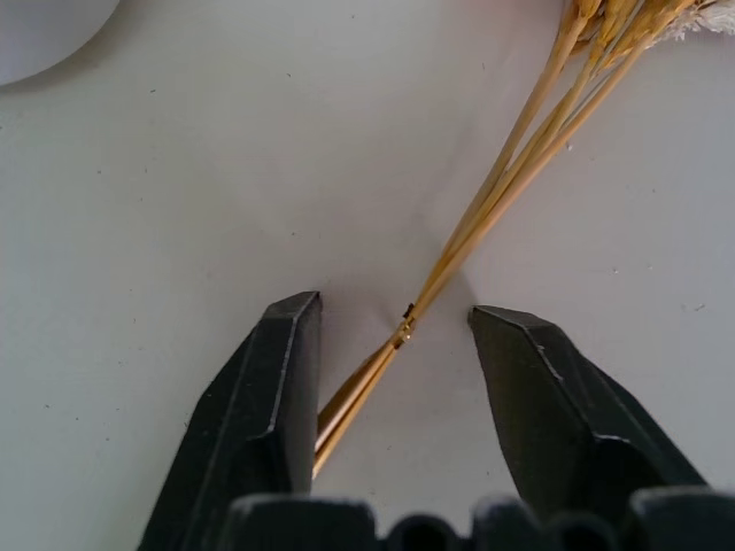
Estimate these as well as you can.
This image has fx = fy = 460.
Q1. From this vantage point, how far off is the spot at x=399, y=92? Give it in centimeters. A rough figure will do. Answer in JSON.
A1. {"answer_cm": 12}

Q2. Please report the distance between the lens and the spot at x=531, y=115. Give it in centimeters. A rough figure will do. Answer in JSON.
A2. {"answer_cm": 11}

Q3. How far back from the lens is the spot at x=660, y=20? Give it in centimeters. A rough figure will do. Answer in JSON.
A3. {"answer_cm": 11}

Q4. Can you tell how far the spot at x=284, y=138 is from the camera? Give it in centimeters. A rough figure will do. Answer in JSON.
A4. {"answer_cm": 11}

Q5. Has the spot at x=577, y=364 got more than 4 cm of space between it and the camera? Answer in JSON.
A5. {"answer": true}

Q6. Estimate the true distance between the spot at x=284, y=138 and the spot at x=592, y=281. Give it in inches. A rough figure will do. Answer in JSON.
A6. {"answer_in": 3}

